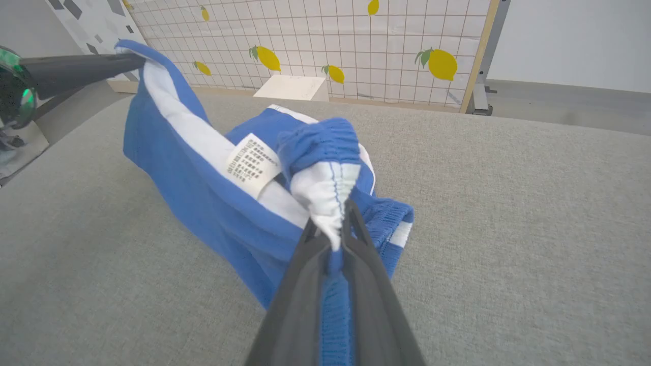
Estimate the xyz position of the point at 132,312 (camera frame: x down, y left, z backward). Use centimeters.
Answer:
(11.3, 16.7, -21.1)

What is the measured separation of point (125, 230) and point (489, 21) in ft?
2.75

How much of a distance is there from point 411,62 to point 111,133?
29.76 inches

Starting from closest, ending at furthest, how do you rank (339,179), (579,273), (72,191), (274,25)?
1. (339,179)
2. (579,273)
3. (72,191)
4. (274,25)

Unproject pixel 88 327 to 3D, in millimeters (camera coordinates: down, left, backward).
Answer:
(128, 208, -210)

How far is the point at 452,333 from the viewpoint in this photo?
168 mm

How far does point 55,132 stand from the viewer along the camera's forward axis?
125.9cm

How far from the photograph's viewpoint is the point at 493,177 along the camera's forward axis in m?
0.25

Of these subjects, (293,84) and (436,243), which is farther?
(293,84)

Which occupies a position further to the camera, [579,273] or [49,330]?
[49,330]

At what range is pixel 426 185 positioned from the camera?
252 millimetres

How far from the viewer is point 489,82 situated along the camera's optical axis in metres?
0.86

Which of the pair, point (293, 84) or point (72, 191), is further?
point (293, 84)

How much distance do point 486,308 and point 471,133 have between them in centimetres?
20.5

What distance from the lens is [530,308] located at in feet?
0.56

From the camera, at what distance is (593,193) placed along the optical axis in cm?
22.3

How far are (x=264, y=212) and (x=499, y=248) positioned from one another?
19.2 centimetres

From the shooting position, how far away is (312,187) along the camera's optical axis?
9.3 centimetres

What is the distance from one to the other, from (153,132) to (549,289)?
331mm

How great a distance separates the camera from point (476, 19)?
0.61 m

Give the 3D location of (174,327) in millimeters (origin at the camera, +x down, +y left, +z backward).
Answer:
(118, 122, -199)

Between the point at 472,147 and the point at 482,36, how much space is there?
54.1cm

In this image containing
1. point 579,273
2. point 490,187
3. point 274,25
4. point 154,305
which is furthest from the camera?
point 274,25
